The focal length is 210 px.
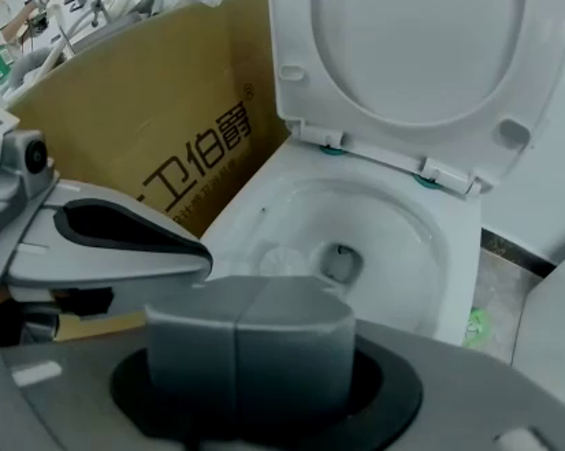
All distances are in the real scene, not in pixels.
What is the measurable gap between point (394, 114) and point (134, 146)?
0.362 metres

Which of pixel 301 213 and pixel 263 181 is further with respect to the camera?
pixel 301 213

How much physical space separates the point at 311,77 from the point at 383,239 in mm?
303

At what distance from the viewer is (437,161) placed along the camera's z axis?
0.812ft

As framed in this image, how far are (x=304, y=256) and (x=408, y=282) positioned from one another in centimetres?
20.2

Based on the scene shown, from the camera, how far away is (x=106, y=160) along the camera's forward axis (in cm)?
21.0

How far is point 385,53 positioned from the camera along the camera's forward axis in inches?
7.57

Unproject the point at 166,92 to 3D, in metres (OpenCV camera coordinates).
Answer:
(-0.167, -0.192, 0.237)

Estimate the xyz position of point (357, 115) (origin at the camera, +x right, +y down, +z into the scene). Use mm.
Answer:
(110, -156, 265)

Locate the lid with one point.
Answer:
(431, 4)

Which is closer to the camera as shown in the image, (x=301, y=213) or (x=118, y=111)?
(x=118, y=111)

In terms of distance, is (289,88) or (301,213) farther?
(301,213)

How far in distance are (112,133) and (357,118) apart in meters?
0.338

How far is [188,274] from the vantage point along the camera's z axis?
0.348 ft

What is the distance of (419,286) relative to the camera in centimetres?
29.0

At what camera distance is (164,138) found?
0.272 m

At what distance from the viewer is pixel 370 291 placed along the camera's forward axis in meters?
0.378

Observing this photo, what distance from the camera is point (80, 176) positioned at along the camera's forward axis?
18.8 cm
